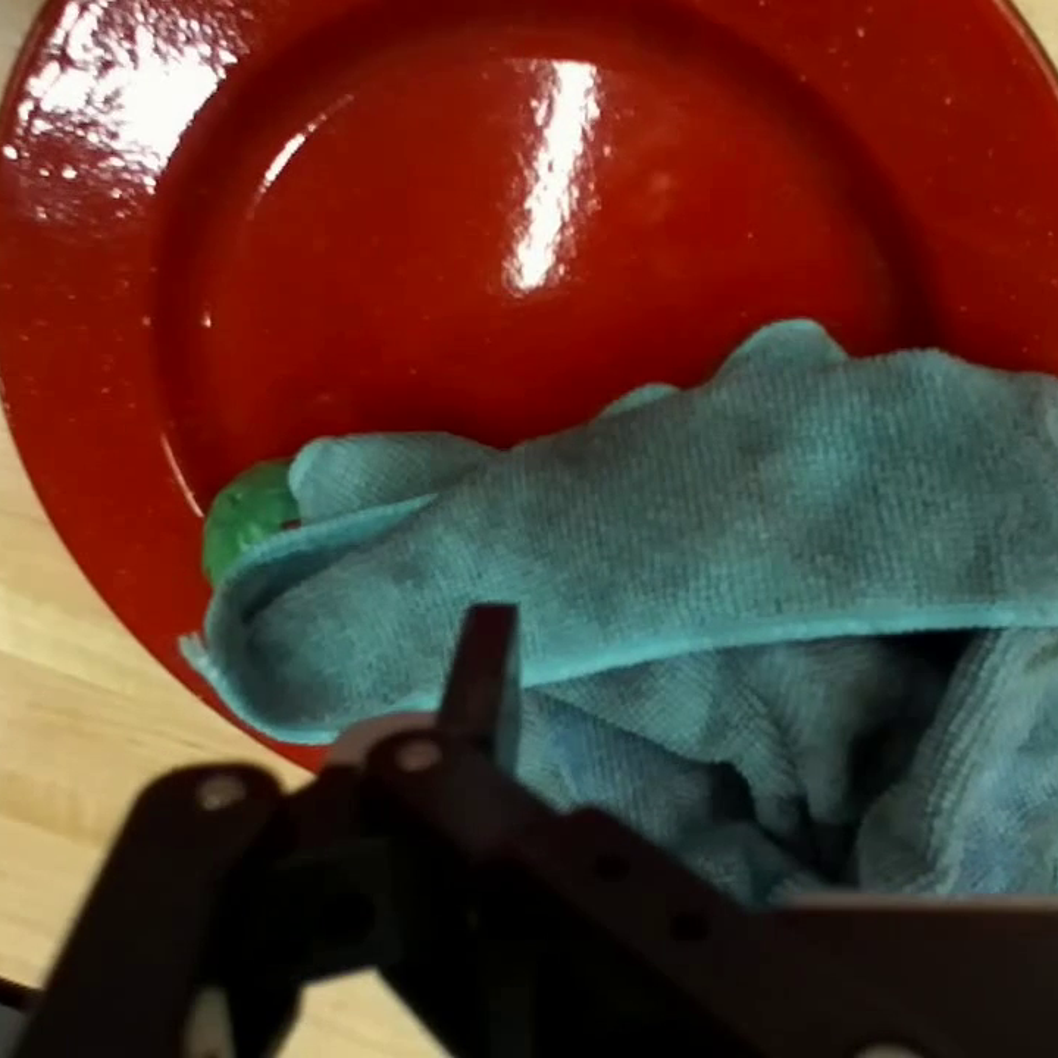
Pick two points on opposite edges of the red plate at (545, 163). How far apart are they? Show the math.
Actual size ≈ 24.0 cm
Opposite edges: (0, 383), (1048, 66)
Apparent size = sqrt((1048 - 0)^2 + (383 - 66)^2) = 1095 px
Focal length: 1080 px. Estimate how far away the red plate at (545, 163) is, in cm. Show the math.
Distance from the camera = focal length * actual size / apparent size = 1080 * 24.0 / 1095 = 23.7 cm
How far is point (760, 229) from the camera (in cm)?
23.9
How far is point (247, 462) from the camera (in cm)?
28.0
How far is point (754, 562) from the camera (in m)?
0.203
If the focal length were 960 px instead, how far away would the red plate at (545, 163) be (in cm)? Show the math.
Distance from the camera = focal length * actual size / apparent size = 960 * 24.0 / 1095 = 21.0 cm
